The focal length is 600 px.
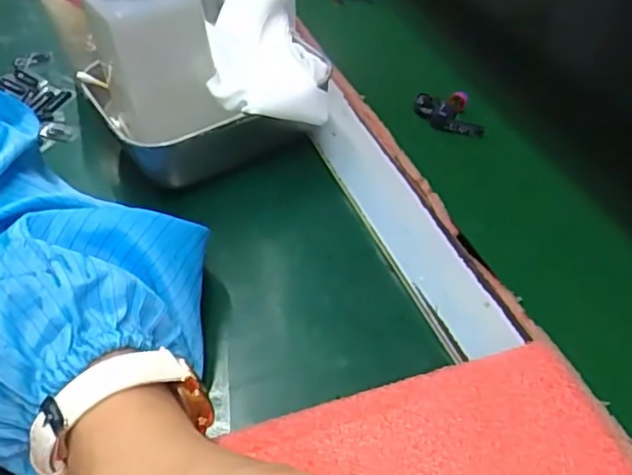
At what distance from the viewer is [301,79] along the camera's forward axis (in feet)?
1.134

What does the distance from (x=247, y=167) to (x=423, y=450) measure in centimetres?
20.2

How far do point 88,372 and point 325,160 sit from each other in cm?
21.0

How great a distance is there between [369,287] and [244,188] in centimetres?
10.2

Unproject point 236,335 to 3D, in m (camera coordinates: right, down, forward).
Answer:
(-0.038, 0.047, 0.288)

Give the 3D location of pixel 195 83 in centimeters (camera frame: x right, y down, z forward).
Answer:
(-6.8, -8.7, 34.1)

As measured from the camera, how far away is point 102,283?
0.226 metres

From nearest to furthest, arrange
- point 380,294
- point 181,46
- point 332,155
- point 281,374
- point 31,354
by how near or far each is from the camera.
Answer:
1. point 31,354
2. point 281,374
3. point 380,294
4. point 181,46
5. point 332,155

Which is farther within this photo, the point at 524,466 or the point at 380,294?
the point at 380,294

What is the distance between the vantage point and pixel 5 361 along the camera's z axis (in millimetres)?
209

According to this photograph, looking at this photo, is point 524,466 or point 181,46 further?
point 181,46

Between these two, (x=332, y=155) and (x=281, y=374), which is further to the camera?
(x=332, y=155)

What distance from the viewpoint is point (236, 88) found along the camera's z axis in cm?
33.7

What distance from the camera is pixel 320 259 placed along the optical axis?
31.9 cm

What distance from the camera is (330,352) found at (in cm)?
28.2

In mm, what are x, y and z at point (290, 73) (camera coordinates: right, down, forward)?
(-14, -94, 346)

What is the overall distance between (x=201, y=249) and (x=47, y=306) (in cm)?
8.2

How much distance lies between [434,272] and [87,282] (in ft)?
0.559

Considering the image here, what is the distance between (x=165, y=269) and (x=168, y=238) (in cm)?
1.4

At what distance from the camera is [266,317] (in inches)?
11.63

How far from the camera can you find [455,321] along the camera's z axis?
292 mm

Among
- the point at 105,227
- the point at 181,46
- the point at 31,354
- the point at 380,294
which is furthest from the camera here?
the point at 181,46

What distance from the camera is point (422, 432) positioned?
0.242 meters
